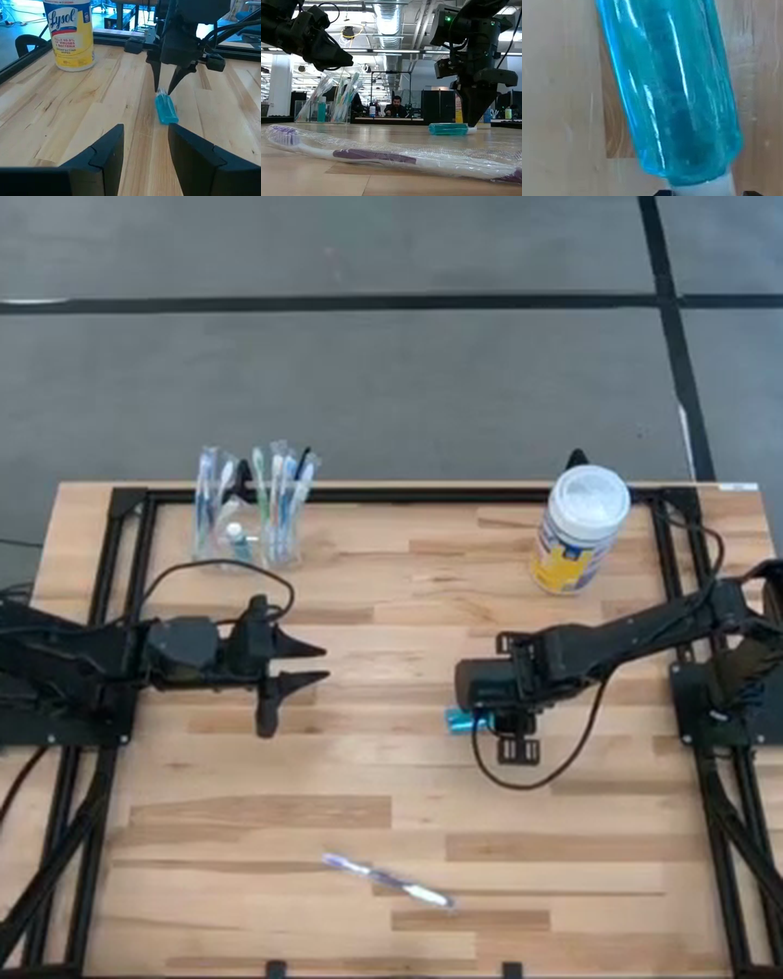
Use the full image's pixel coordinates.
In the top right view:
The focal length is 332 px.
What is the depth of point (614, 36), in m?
0.099
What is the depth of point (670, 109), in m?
0.099
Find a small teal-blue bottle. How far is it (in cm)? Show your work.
Position in the image: (668, 75)
Opposite edges: (624, 108), (731, 87)
Span in the image = sqrt((731 - 624)**2 + (108 - 87)**2) = 109 px
Actual span ~ 3.5 cm
Distance = focal length * actual span / span in the image = 332 * 3.5 / 109 = 10.7 cm
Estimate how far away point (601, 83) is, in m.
0.117
